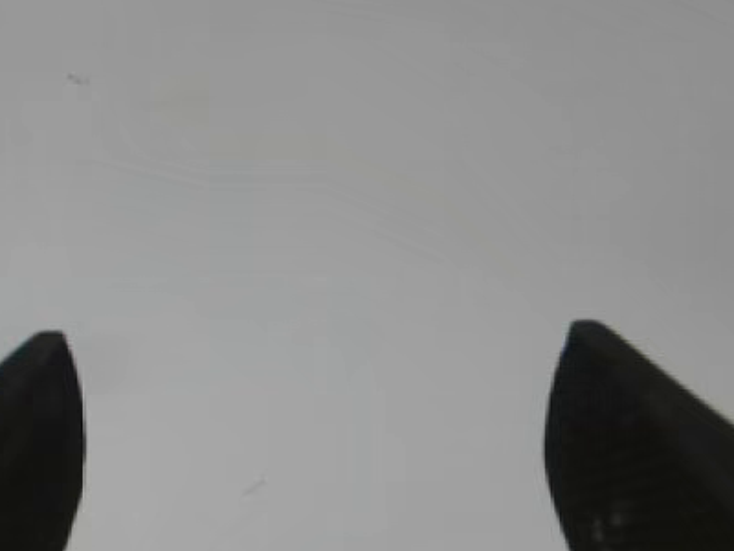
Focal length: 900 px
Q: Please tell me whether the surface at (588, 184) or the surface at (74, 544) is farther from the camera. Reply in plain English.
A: Comparing the surface at (588, 184) with the surface at (74, 544), the object at greater depth is the surface at (588, 184).
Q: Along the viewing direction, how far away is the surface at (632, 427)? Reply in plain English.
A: The surface at (632, 427) appears at a camera distance of 10.0 centimeters.
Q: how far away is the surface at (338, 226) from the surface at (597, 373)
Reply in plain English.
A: The estimated distance from the surface at (338, 226) to the surface at (597, 373) is 29.2 centimeters.
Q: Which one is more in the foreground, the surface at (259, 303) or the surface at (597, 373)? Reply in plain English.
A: For the surface at (259, 303) versus the surface at (597, 373), closer to the camera is the surface at (597, 373).
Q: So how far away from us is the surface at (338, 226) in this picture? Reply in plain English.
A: The surface at (338, 226) is at a depth of 39.5 centimeters.
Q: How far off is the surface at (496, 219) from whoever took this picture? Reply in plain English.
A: The range from the camera to the surface at (496, 219) is 40.3 centimeters.
